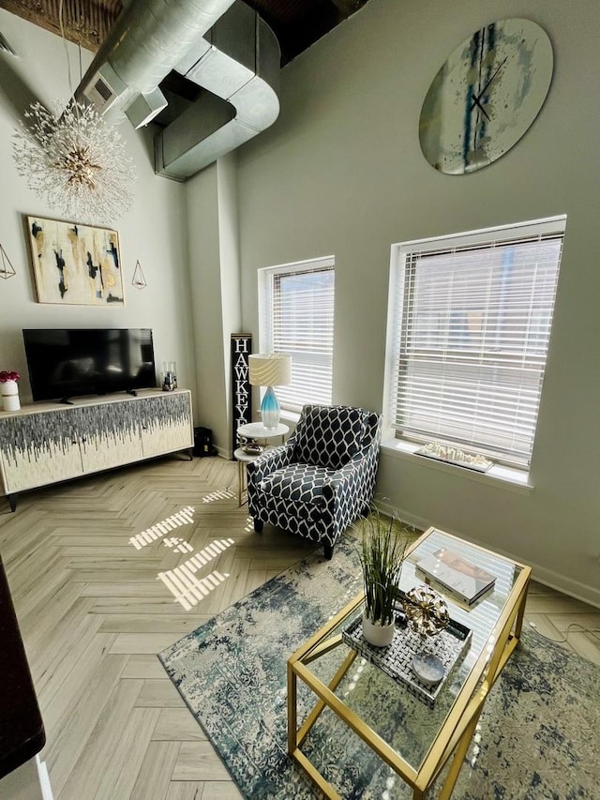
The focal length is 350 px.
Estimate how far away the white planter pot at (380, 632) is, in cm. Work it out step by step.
Endpoints: (364, 613), (389, 646)
Physical size ~ 14.3 cm
Size in pixels = sqrt((389 - 364)**2 + (646 - 613)**2) = 41 px
Distance from the camera = focal length * physical size / size in pixels = 350 * 14.3 / 41 = 122.1 cm
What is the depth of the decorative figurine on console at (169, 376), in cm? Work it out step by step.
Endpoints: (169, 361), (169, 391)
Physical size ~ 32.2 cm
Size in pixels = 391 - 361 = 30 px
Distance from the camera = focal length * physical size / size in pixels = 350 * 32.2 / 30 = 375.7 cm
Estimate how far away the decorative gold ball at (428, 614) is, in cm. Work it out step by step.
Endpoints: (425, 584), (425, 637)
Physical size ~ 19.0 cm
Size in pixels = 637 - 584 = 53 px
Distance from the camera = focal length * physical size / size in pixels = 350 * 19.0 / 53 = 125.5 cm
